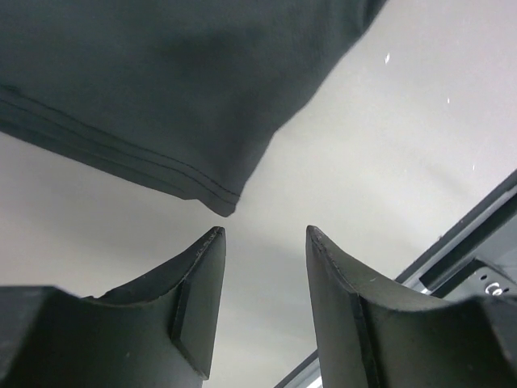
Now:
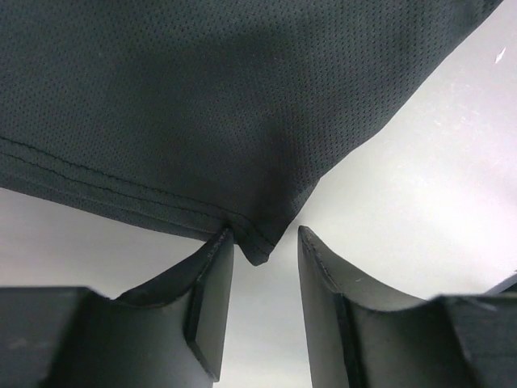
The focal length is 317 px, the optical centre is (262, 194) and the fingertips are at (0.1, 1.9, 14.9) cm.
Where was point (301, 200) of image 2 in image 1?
[255, 161]
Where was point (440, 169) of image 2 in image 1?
[360, 141]
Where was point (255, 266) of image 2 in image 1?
[224, 217]
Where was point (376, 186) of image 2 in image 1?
[311, 152]
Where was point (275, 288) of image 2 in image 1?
[244, 241]
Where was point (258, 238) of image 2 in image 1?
[225, 194]
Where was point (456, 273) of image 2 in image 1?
[390, 235]
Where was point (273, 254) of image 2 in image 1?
[239, 205]
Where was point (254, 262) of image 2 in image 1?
[222, 213]
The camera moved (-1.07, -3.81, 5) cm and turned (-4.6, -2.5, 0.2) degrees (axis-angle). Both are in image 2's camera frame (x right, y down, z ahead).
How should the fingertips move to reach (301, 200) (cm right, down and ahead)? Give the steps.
Match in image 1: (255, 161)
Lens distortion: small
With the camera's turn undone = (255, 161) rotated by (4.6, 2.5, -0.2) degrees = (269, 135)
Shift in y = 135 - 200 = -65 px
Pixels from centre = 135 - 194 = -59 px
Depth = (focal length × move down - pixels from centre × move ahead) / shift = (317 × (-3.81) - (-59) × 5) / (-65) = (-1207.77 - (-295)) / (-65) = -912.77 / (-65) = 14.0 cm
Right of the camera = (x - centre x) × depth / focal length = (301 - 262) × 14.0 / 317 = 1.7 cm
Down from the camera = (y - centre y) × depth / focal length = (200 - 194) × 14.0 / 317 = 0.3 cm
From the fingertips = (right, down, depth) - fingertips = (1.7, 0.3, 14.0) - (0.1, 1.9, 14.9) = (1.6, -1.6, -0.9) cm
Between the fingers? maybe
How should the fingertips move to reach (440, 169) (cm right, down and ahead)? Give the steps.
Match in image 1: (360, 141)
Lens distortion: small
With the camera's turn undone = (360, 141) rotated by (4.6, 2.5, -0.2) degrees = (377, 113)
Shift in x = 377 - 440 = -63 px
Pixels from centre = 377 - 262 = 115 px
Depth = (focal length × move right - pixels from centre × move ahead) / shift = (317 × (-1.07) - 115 × 5) / (-63) = (-339.19 - 575) / (-63) = -914.19 / (-63) = 14.5 cm
Right of the camera = (x - centre x) × depth / focal length = (440 - 262) × 14.5 / 317 = 8.1 cm
Down from the camera = (y - centre y) × depth / focal length = (169 - 194) × 14.5 / 317 = -1.1 cm
From the fingertips = (right, down, depth) - fingertips = (8.1, -1.1, 14.5) - (0.1, 1.9, 14.9) = (8.0, -3.0, -0.4) cm
Between the fingers? no
